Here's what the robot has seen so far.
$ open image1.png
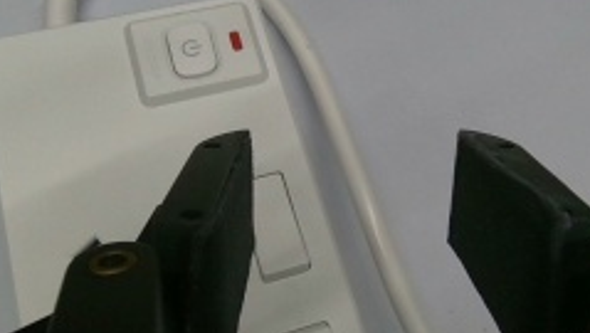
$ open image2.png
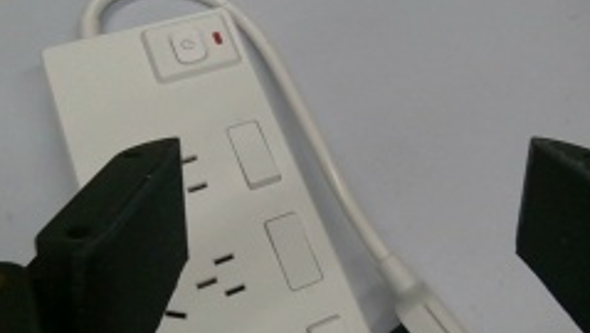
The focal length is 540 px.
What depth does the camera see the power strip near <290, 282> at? Approximately 20.6 centimetres
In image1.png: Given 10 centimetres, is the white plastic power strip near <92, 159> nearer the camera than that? No
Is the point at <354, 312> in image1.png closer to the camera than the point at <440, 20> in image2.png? Yes
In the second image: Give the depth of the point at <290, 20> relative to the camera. Approximately 28.3 centimetres
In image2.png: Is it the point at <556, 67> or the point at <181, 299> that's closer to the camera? The point at <181, 299>
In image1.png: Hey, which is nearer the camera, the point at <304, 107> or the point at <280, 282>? The point at <280, 282>
